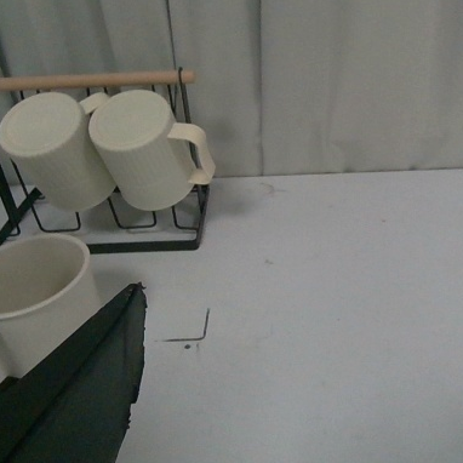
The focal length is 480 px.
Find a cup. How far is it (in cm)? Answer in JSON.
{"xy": [142, 144], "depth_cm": 41.4}
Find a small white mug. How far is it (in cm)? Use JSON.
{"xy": [32, 290], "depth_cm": 40.4}
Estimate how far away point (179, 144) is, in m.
0.448
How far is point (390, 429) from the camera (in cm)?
34.1
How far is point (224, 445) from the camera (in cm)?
33.5
